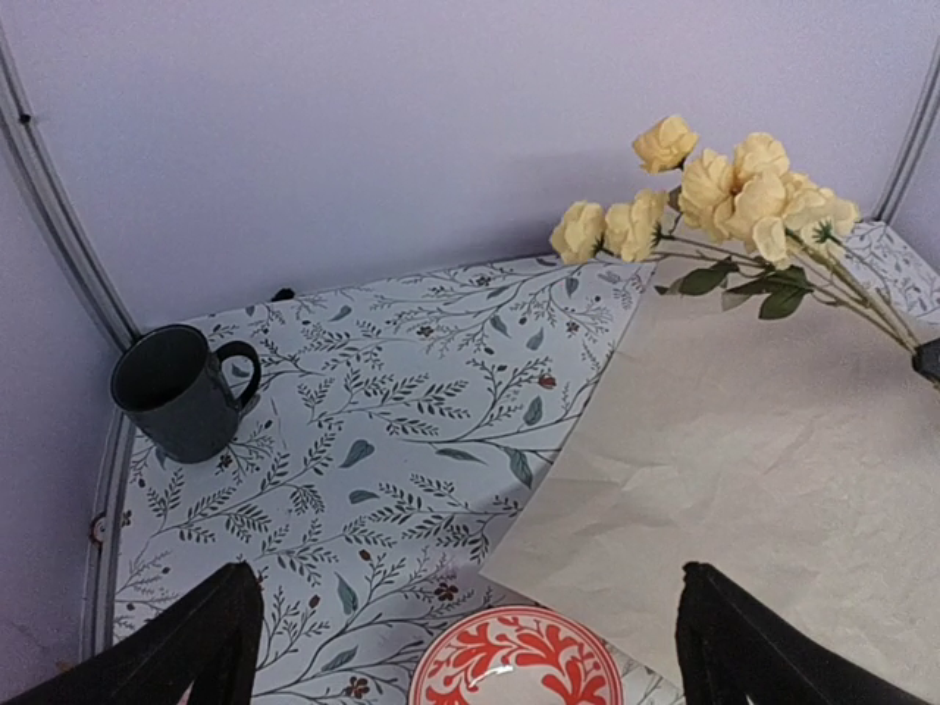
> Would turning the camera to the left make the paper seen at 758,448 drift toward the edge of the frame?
Yes
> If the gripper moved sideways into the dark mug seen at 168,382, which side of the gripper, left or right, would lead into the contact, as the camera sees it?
Left
